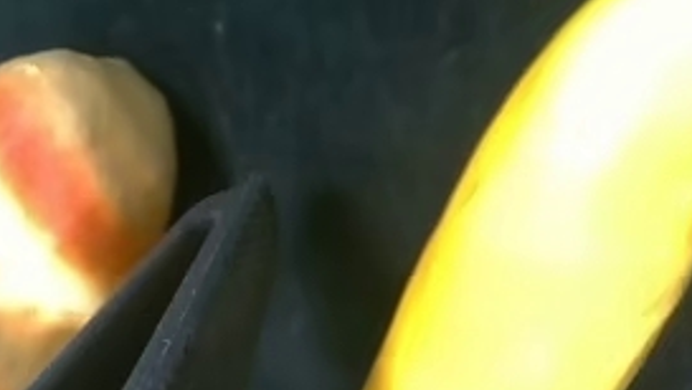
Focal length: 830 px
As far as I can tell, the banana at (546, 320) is 0.097 m from the camera.
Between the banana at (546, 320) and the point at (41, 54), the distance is 0.080 m.
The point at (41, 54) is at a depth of 0.128 m.
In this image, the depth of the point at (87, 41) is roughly 0.139 m.
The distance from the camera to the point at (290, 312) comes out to 0.146 m.
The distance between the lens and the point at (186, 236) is 0.116 m.
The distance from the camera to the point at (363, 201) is 0.137 m.
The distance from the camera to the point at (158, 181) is 0.133 m.
